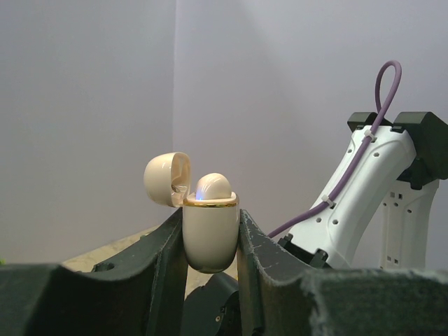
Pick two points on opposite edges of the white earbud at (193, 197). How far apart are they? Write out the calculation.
Real size ≈ 5.4 cm
Edges: (168, 154), (232, 261)
Size in pixels = √((232 - 168)² + (261 - 154)²) = 125 px
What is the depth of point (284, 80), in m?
0.790
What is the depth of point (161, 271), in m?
0.076
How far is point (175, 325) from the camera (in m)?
0.098
